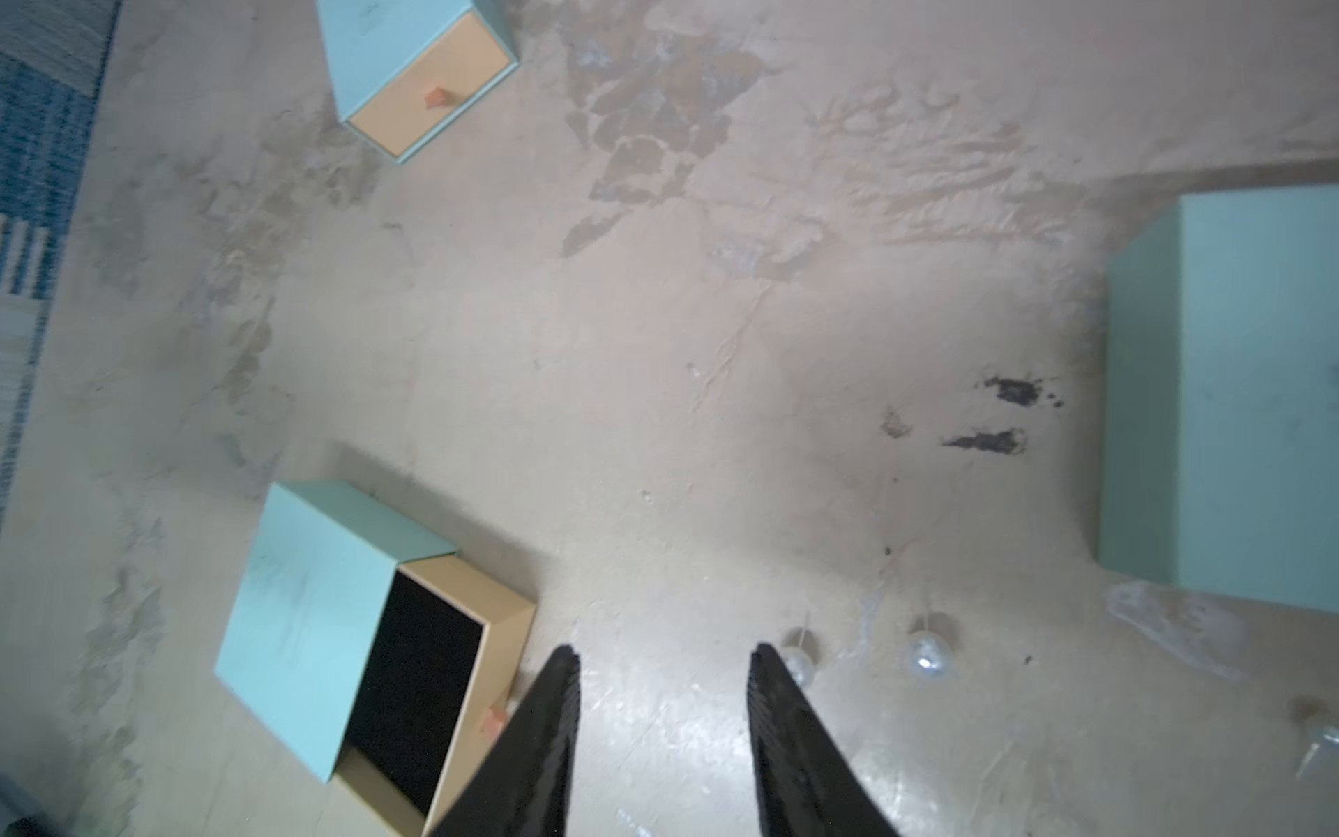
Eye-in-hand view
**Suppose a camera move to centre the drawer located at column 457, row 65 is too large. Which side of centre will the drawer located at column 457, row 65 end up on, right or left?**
right

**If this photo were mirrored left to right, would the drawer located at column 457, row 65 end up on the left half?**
no

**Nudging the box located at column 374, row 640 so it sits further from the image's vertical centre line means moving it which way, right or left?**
left

